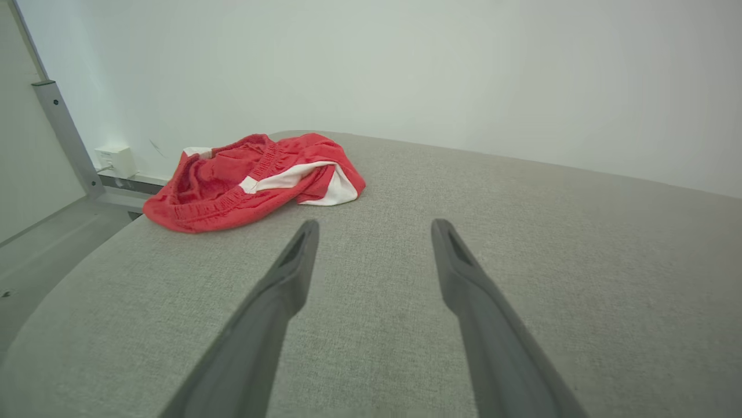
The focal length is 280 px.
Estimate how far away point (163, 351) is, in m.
0.188
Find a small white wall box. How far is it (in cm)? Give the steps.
Location: (116, 159)
Edge pixels: (111, 145), (122, 178)
Span in the image = sqrt((122 - 111)^2 + (178 - 145)^2) = 35 px
Actual span: about 10.1 cm
Depth = focal length * actual span / span in the image = 280 * 10.1 / 35 = 80.8 cm
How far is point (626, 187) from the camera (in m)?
0.411
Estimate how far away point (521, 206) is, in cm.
32.4
